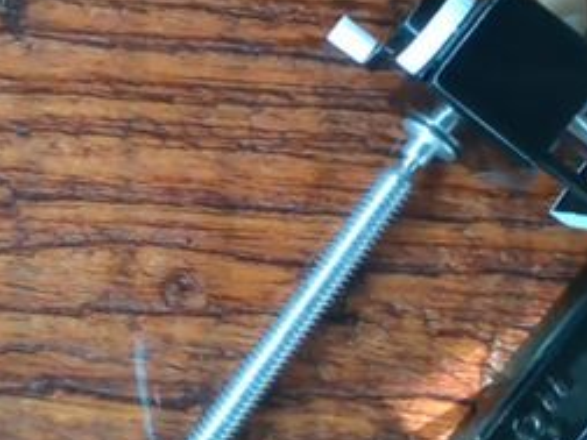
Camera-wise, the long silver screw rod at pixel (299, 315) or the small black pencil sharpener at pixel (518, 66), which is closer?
The small black pencil sharpener.
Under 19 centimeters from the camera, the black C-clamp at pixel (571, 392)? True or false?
False.
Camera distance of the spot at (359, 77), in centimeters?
About 41.1 centimeters.
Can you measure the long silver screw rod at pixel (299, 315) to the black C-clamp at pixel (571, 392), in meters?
About 0.106 meters.
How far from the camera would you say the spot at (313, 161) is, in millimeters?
About 410 millimeters.
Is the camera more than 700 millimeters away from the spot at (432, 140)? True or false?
False.
